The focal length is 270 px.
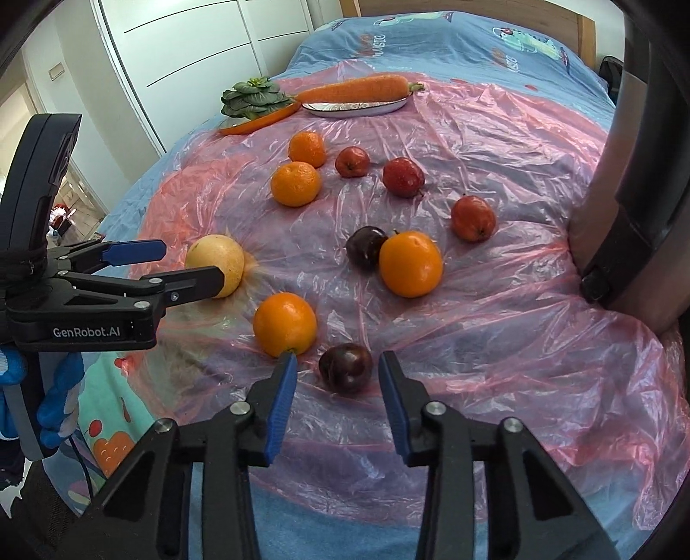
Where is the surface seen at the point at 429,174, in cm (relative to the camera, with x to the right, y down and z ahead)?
(8.1, -10.0, 20.7)

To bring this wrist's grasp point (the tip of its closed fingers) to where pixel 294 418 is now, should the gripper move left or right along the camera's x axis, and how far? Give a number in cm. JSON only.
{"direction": "left", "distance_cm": 2.3}

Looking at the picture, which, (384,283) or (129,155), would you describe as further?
(129,155)

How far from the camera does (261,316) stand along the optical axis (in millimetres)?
149

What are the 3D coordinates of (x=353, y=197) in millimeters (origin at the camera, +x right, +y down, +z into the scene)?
(14, -78, 215)

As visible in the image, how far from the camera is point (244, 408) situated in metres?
0.07

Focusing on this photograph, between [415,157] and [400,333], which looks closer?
[400,333]

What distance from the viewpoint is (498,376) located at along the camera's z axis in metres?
0.11

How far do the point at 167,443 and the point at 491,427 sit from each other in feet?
0.33

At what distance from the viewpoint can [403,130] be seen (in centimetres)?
25.9

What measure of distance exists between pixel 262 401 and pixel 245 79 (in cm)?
143.7

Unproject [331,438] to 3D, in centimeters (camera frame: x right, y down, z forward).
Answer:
(-0.3, 7.4, 11.6)

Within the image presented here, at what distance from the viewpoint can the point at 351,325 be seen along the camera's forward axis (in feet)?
0.50

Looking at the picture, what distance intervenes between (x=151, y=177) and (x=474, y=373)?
619mm

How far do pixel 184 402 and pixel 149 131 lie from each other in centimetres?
103.6

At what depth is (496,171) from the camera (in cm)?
19.1

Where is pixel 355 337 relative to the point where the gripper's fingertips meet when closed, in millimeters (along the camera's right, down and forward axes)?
(9, -9, 18)

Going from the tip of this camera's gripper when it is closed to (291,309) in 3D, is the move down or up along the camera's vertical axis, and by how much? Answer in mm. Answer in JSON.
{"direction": "up", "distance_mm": 25}

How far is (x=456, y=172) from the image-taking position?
0.20 m

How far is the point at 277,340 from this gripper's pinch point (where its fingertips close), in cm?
3.8

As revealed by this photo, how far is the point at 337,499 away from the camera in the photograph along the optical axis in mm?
98

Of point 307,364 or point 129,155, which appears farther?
point 129,155

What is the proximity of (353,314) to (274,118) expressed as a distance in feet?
1.32

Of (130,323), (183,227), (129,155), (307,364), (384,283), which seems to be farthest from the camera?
(129,155)

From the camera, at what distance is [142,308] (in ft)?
0.28

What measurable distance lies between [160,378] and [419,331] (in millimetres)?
183

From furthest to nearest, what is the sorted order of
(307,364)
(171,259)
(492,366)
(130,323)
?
(171,259) → (307,364) → (492,366) → (130,323)
